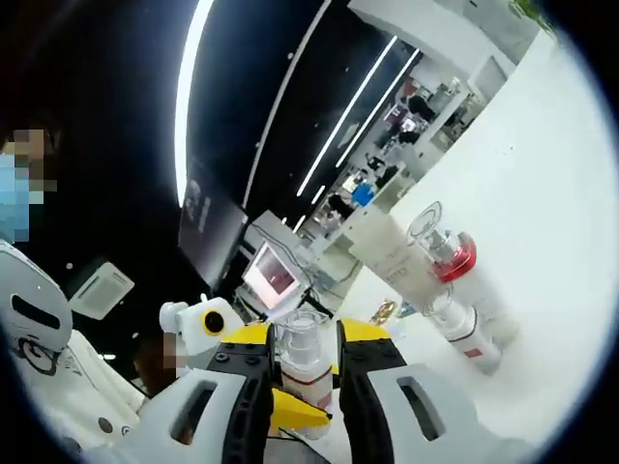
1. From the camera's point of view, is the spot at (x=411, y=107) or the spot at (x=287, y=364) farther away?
The spot at (x=411, y=107)
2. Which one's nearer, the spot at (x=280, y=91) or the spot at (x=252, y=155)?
The spot at (x=280, y=91)
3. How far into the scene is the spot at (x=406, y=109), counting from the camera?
Approx. 379 cm
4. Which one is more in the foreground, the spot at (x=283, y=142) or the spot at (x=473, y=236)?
The spot at (x=473, y=236)
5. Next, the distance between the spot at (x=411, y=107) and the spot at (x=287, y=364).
Approx. 440 cm
